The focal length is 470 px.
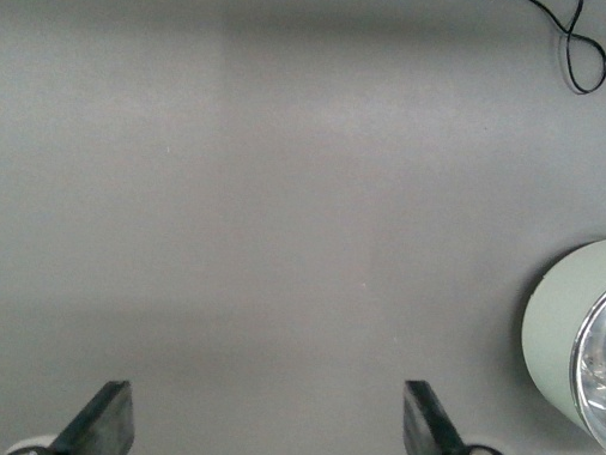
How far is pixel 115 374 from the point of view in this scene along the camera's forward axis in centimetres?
61.8

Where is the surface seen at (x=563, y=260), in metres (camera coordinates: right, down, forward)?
(0.326, 0.041, 0.585)

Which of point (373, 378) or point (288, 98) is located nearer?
point (288, 98)

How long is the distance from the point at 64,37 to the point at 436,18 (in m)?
0.466

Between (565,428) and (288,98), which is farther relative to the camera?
(565,428)

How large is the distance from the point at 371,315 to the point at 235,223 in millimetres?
216

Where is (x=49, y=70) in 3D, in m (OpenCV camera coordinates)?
(-0.322, -0.201, 0.579)

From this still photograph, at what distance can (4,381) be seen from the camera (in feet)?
2.032

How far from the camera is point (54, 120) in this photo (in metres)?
0.585

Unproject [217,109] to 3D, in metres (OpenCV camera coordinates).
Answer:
(-0.109, -0.149, 0.585)

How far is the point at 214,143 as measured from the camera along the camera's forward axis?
589mm

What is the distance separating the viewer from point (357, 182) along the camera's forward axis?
595 mm

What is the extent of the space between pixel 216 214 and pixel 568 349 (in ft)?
1.428

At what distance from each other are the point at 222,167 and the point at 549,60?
16.84 inches

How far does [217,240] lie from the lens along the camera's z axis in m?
0.601

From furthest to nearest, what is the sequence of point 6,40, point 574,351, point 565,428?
1. point 565,428
2. point 6,40
3. point 574,351

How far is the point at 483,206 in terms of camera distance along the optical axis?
0.599m

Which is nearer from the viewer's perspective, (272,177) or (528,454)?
(272,177)

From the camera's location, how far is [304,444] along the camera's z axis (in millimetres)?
631

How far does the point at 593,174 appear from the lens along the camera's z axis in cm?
59.5

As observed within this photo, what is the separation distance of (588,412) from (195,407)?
472 millimetres

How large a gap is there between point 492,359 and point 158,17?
0.618 m

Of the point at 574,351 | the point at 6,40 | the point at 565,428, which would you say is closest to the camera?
the point at 574,351
